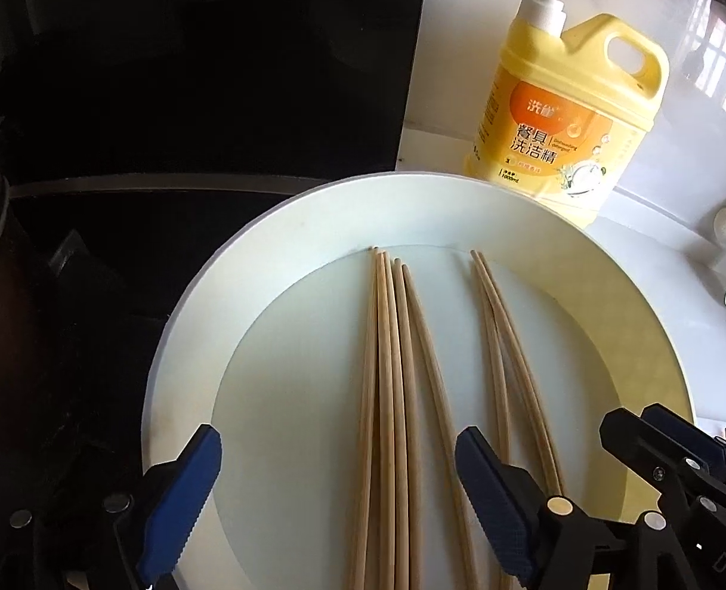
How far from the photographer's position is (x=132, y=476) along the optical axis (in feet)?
0.412

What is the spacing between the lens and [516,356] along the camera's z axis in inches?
8.20

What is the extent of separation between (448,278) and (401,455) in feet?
0.401

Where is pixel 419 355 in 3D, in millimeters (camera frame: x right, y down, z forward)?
(32, 34, 207)

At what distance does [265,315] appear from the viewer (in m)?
0.211

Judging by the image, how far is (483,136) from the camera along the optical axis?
27.0cm

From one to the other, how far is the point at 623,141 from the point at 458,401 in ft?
0.812

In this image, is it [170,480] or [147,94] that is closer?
[170,480]

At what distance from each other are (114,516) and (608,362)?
0.924 ft

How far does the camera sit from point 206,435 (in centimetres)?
9.6

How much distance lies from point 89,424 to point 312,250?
15.9cm

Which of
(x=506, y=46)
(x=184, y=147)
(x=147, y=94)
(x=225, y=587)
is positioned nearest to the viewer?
(x=225, y=587)

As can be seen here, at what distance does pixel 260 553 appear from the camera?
13.5 centimetres

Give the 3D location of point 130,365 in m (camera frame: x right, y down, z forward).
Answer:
(-0.120, 0.034, 0.159)

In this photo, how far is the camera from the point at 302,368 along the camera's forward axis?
19.5 cm

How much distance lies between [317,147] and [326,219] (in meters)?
0.110

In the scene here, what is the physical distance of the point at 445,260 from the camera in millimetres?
250

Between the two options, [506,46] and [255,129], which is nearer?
[506,46]

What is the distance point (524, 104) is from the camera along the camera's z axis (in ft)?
0.731

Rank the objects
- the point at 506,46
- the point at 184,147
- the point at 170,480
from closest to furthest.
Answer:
1. the point at 170,480
2. the point at 506,46
3. the point at 184,147

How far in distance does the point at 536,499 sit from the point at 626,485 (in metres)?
0.176

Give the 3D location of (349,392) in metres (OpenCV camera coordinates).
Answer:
(-0.007, 0.052, 0.189)

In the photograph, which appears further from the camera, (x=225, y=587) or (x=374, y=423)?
(x=374, y=423)
